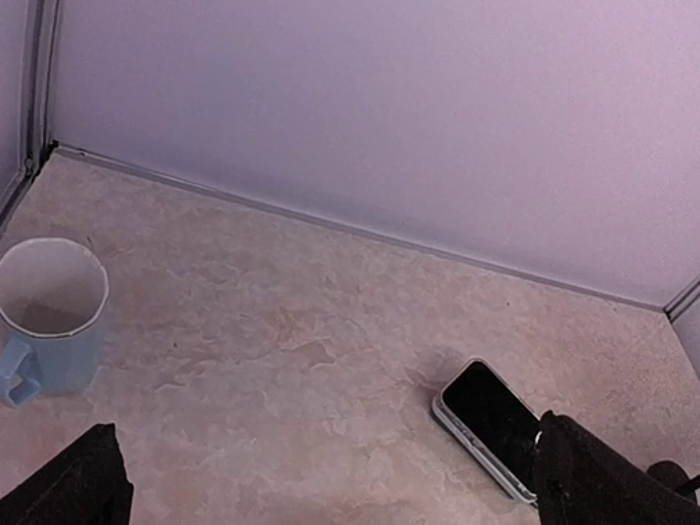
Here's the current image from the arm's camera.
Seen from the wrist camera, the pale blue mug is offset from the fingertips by 21 centimeters left.
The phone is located 40 centimeters from the end effector's fingertips.
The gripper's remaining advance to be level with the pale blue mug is 21 centimeters.
